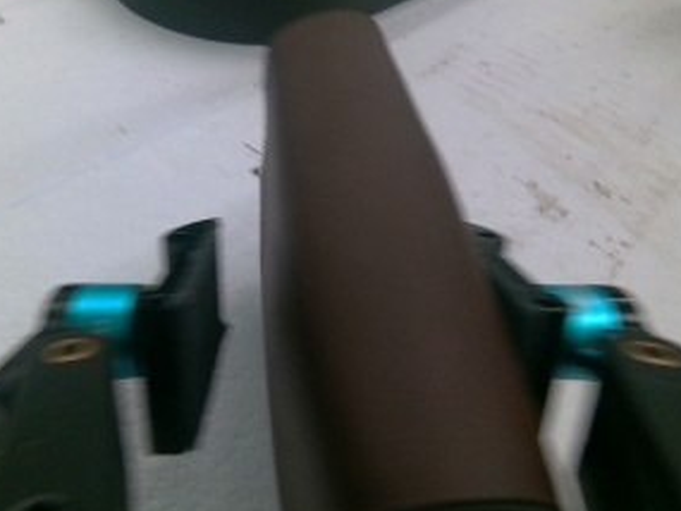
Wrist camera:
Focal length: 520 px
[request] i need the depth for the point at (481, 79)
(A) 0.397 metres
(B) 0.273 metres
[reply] (B)
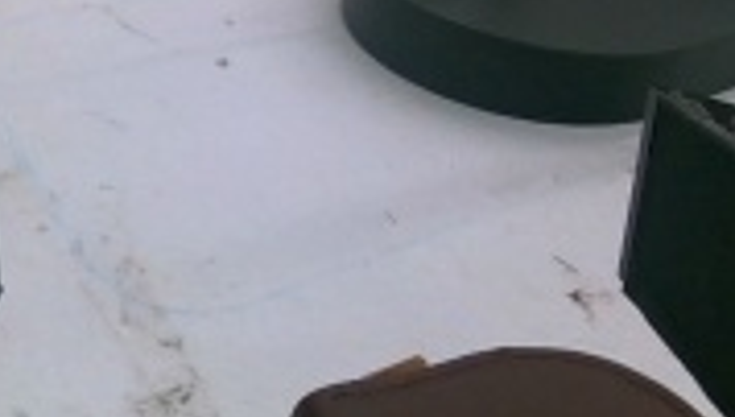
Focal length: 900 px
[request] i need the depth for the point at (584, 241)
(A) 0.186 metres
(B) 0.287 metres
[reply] (B)
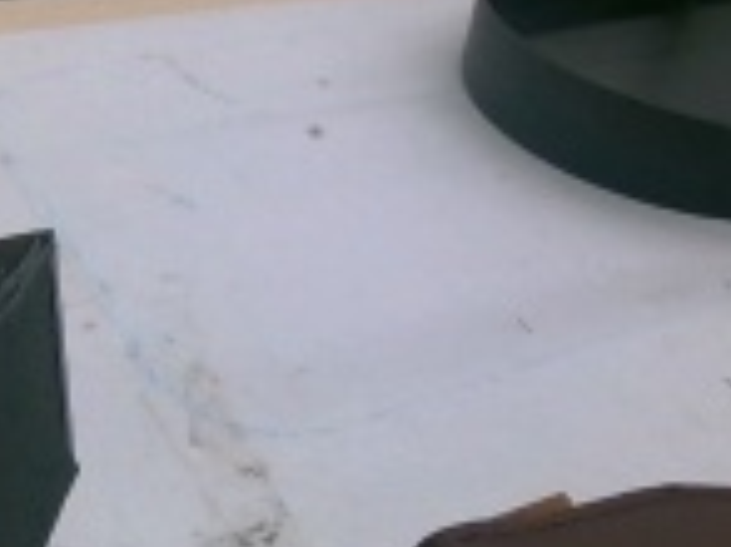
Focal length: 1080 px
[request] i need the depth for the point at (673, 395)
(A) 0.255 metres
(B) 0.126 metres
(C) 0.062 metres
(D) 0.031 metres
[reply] (A)
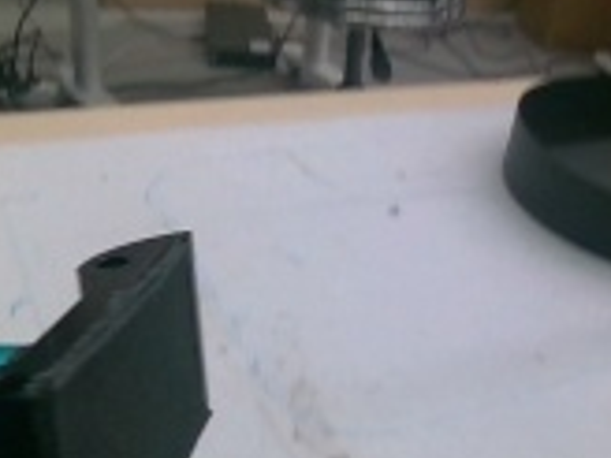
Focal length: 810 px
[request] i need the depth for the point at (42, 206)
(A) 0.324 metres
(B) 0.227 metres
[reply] (A)
